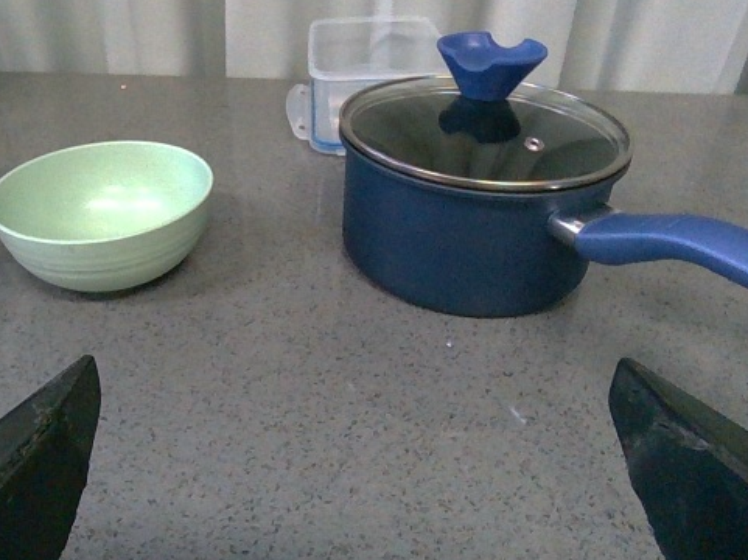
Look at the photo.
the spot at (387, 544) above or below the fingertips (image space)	below
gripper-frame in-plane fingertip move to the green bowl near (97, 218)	left by 143 mm, then down by 133 mm
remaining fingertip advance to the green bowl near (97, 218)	296 mm
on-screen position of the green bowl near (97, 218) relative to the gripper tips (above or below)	above
